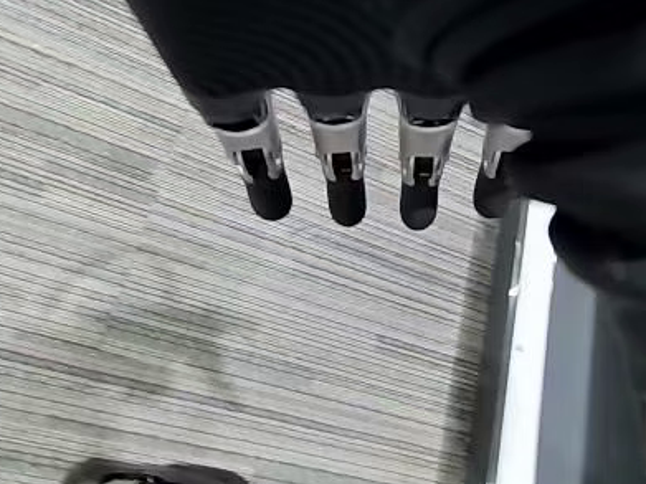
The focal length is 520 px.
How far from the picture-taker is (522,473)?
0.487 m

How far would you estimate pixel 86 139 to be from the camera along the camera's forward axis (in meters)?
0.638

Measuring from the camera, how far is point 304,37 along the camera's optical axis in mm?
72

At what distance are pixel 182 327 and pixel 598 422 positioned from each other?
481mm

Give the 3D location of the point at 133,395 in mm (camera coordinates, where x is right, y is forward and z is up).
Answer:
(-196, 570, -163)

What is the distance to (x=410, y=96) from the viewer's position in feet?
0.365

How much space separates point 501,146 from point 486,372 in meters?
0.573

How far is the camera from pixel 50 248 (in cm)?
59.5

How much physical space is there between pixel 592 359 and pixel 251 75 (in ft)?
1.921

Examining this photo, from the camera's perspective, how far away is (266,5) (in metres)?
0.068

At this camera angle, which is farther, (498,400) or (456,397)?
(456,397)

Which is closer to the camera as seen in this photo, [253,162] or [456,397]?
[253,162]

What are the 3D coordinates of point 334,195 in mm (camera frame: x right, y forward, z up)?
(5, 205, 18)

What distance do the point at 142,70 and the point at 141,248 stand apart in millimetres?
220

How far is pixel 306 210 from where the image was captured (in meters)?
0.674

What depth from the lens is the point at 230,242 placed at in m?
0.639

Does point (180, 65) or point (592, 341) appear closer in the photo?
point (180, 65)

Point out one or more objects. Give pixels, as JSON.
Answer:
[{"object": "grey wood-grain floor", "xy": [119, 192]}]
